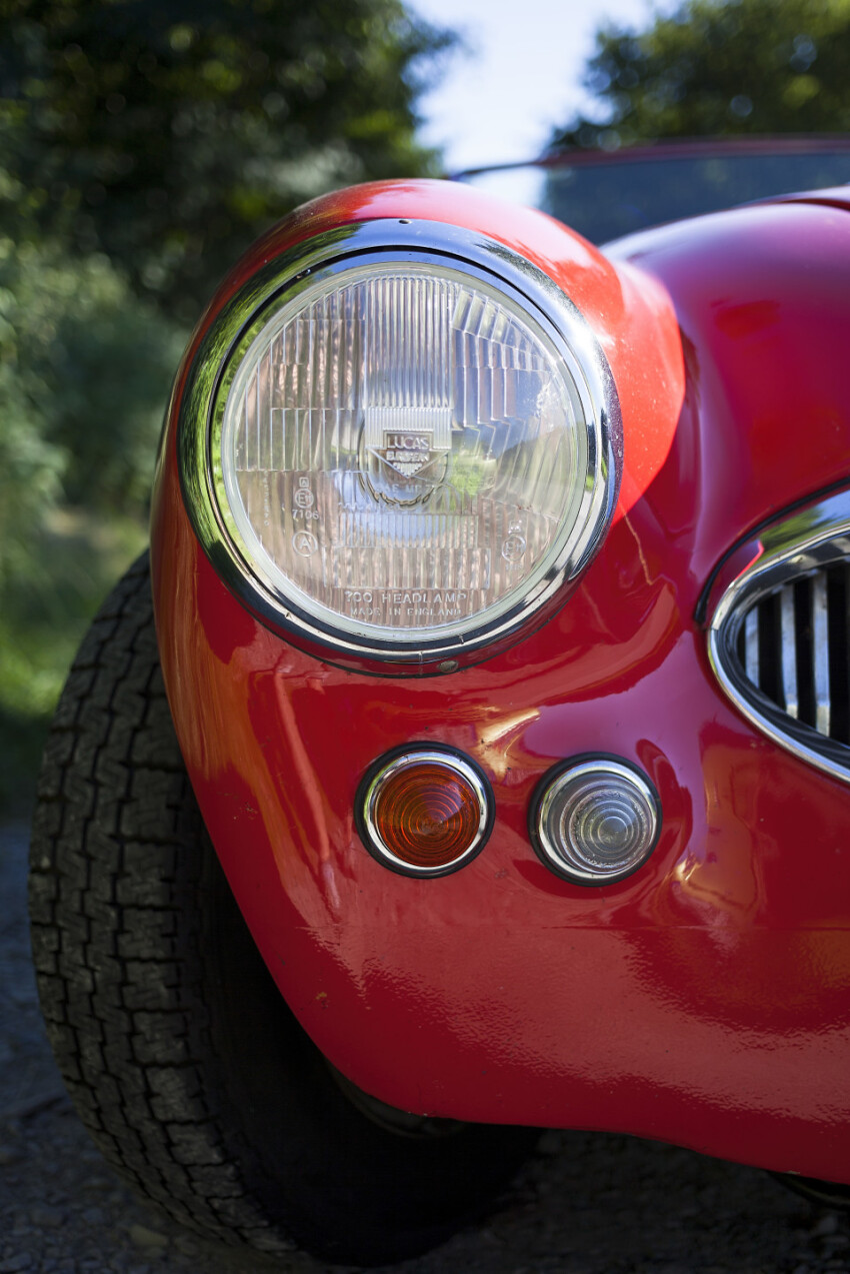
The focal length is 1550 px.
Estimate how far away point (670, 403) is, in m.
0.754
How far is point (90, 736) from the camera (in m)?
0.853
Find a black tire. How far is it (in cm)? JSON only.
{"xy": [204, 1001], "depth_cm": 81.8}
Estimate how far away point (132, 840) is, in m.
0.822
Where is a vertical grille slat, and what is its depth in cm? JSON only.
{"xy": [821, 653], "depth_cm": 73.2}
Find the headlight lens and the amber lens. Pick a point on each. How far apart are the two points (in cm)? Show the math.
Headlight lens: at (408, 454), depth ~ 69.9 cm
Amber lens: at (427, 814), depth ~ 69.0 cm
Offset across the image ~ 16.2 cm
Depth offset = 69.9 - 69.0 = 0.9 cm
Distance = sqrt(offset across the image**2 + depth offset**2) = sqrt(16.2**2 + 0.9**2) = 16.2 cm
